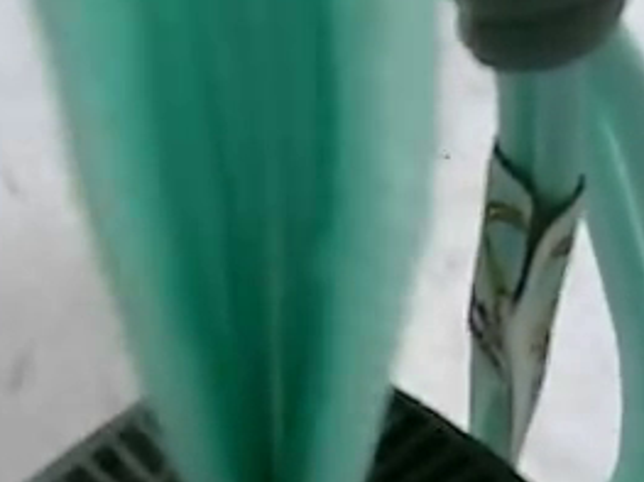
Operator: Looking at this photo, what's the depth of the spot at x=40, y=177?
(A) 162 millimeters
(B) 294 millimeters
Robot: B
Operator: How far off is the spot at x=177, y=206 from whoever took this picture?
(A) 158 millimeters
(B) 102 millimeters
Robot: B
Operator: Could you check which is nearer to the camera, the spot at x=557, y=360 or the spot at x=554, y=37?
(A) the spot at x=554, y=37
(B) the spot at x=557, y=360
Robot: A
